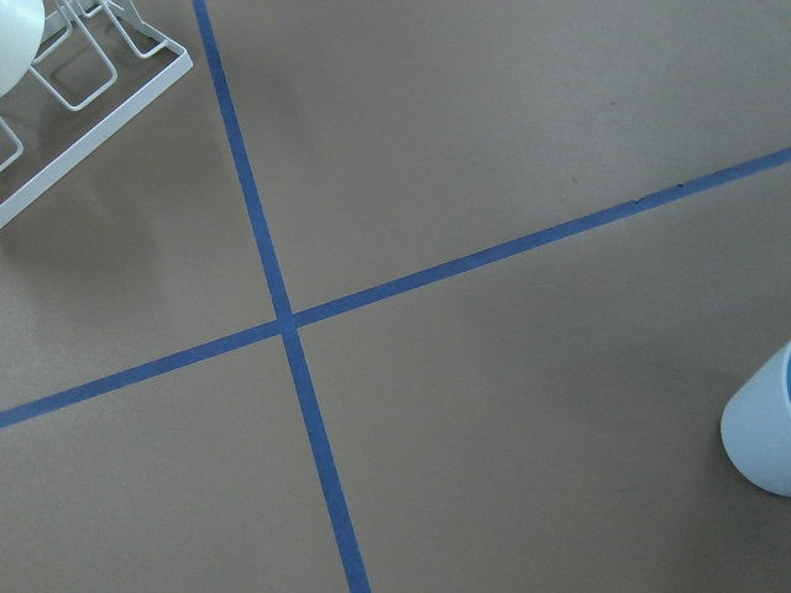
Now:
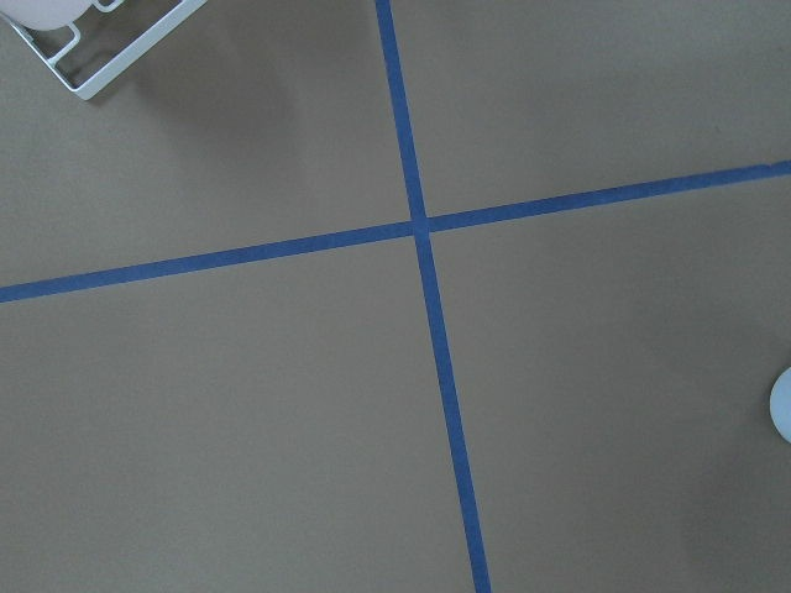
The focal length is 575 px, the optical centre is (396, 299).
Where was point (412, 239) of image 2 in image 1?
[279, 337]
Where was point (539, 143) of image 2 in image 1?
[399, 224]
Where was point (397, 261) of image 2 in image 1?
[265, 363]
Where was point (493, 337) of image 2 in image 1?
[381, 427]
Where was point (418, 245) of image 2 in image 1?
[286, 342]
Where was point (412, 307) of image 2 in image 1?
[285, 409]
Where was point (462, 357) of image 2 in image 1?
[349, 457]
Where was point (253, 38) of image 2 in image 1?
[115, 186]
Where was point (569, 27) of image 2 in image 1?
[410, 124]
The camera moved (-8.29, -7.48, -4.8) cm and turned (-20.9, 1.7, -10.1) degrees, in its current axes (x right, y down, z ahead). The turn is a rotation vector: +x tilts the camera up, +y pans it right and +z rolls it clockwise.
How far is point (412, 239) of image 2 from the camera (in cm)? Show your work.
Same point in image 1: (279, 337)
Lens distortion: small
Without the rotation = (279, 337) rotated by (20.9, -1.7, 10.1) degrees = (269, 98)
Disparity in x = 269 - 412 = -143 px
Pixels from centre = 269 - 396 = -127 px
Depth = (focal length * move right - pixels from centre * move ahead) / disparity = (575 * (-8.29) - (-127) * (-4.8)) / (-143) = (-4766.75 - 609.6) / (-143) = -5376.35 / (-143) = 37.6 cm
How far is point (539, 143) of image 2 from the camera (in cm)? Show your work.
Same point in image 1: (399, 224)
Lens distortion: small
Without the rotation = (399, 224) rotated by (20.9, -1.7, 10.1) degrees = (416, -9)
Disparity in y = -9 - 143 = -152 px
Pixels from centre = -9 - 299 = -308 px
Depth = (focal length * move down - pixels from centre * move ahead) / disparity = (575 * (-7.48) - (-308) * (-4.8)) / (-152) = (-4301 - 1478.4) / (-152) = -5779.4 / (-152) = 38.0 cm
